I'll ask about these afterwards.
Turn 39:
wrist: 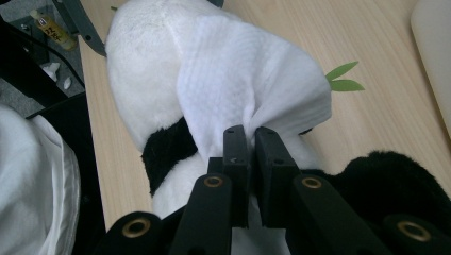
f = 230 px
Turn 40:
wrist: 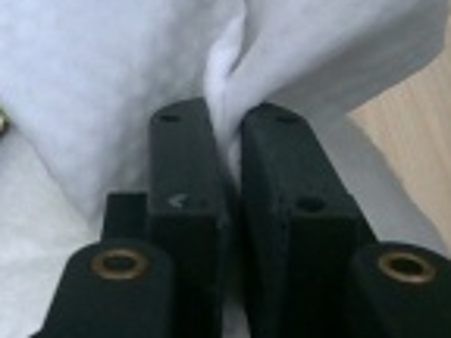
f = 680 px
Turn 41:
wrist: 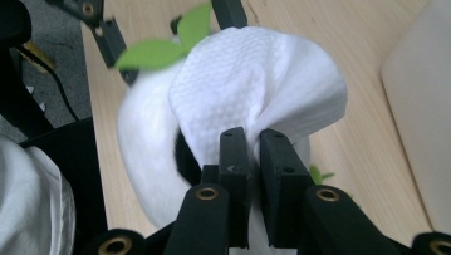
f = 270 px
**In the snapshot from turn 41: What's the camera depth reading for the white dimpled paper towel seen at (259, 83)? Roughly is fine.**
106mm.

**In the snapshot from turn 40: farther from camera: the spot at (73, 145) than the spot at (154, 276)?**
Yes.

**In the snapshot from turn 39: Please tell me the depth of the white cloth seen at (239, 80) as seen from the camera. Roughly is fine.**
110mm.

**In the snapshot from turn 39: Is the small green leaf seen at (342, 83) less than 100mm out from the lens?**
No.

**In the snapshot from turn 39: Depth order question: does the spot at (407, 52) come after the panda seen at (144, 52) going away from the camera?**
Yes.

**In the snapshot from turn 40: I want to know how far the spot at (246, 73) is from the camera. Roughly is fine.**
103mm.

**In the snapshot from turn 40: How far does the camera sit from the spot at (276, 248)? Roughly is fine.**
79mm.

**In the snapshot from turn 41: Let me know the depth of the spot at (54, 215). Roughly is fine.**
358mm.

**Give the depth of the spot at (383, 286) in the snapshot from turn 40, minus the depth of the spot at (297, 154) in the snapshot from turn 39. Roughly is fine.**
-58mm.

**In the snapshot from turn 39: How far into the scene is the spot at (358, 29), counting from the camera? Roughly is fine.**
271mm.

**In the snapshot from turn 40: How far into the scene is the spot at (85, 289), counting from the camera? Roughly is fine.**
65mm.

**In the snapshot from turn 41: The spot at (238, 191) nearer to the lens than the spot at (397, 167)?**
Yes.

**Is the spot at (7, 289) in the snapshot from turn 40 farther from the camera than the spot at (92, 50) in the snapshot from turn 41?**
No.

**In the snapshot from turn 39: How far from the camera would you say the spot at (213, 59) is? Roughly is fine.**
113mm.

